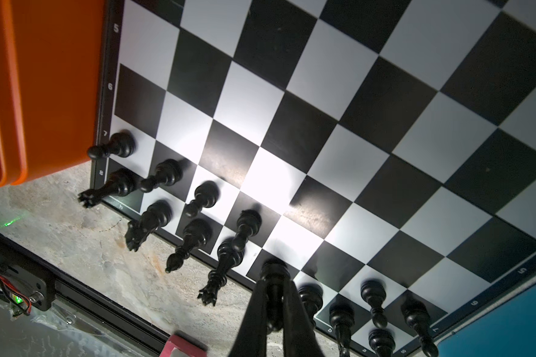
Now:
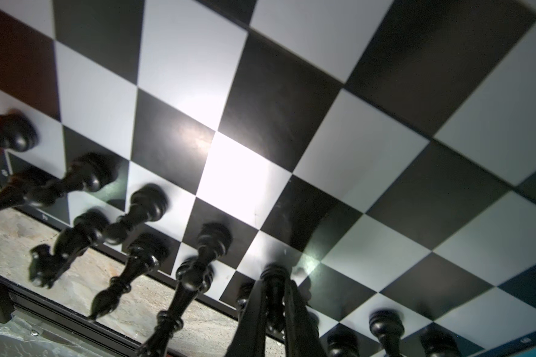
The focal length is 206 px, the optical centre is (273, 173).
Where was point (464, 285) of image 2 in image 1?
[424, 257]
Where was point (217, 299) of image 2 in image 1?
[244, 275]
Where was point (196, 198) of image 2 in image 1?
[240, 191]
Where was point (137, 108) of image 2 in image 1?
[210, 131]
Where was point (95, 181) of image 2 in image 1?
[172, 178]
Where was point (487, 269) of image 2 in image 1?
[437, 242]
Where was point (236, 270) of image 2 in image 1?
[261, 248]
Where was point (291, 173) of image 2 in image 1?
[306, 174]
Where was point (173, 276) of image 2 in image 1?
[213, 254]
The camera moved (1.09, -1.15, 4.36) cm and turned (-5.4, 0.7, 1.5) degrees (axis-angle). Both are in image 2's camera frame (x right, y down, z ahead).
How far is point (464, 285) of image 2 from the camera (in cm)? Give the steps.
Same point in image 1: (424, 257)
Lens distortion: small, but non-square pixels can throw off triangulation
Depth ≈ 8.7 cm
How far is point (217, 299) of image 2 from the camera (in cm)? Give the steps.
Same point in image 1: (244, 275)
Lens distortion: small, but non-square pixels can throw off triangulation
Depth ≈ 12.5 cm
